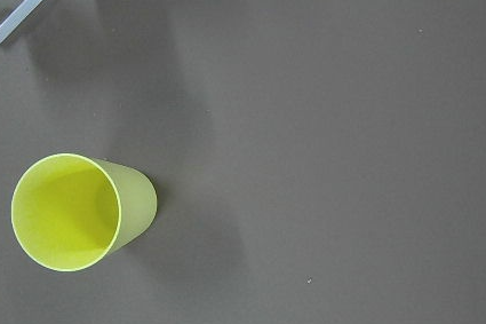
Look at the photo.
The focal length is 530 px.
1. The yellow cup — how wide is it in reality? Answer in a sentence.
The breadth of the yellow cup is about 87mm.
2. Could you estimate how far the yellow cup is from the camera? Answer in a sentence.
The z-distance from the camera to the yellow cup is 372mm.
